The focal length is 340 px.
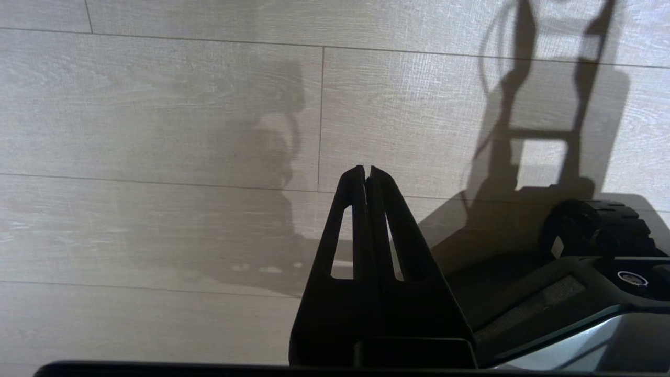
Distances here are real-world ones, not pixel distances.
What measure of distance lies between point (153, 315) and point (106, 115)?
0.360 m

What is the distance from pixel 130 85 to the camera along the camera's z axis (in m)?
0.455

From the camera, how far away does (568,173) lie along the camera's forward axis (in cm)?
49.1

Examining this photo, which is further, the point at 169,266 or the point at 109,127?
the point at 169,266

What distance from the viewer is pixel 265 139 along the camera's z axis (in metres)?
0.480

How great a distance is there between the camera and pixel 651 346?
28.5 cm

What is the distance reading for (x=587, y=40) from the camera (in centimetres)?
42.2

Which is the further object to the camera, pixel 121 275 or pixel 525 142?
pixel 121 275

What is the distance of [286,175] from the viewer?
1.640 feet

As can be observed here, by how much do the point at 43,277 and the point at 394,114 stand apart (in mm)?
655

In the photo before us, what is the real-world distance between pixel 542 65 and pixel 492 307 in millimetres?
310

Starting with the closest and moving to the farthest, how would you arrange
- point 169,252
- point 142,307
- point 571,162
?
point 571,162, point 169,252, point 142,307

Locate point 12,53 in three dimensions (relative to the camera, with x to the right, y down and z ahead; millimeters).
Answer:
(-426, -181, 442)

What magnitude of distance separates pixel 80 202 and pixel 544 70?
69.7 centimetres

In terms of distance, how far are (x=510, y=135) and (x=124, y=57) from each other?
529 millimetres

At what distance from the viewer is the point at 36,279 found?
589 mm

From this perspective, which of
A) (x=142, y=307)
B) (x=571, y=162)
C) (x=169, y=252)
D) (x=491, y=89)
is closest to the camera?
(x=491, y=89)

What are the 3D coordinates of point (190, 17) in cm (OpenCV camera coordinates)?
(-18.3, -21.8, 42.1)

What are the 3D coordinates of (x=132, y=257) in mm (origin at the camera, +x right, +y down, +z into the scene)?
(-344, 110, 565)

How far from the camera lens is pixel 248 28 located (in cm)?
42.4

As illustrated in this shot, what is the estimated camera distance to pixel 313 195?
1.679 ft

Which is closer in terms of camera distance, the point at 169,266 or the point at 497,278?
the point at 497,278

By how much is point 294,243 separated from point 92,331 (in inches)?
17.39
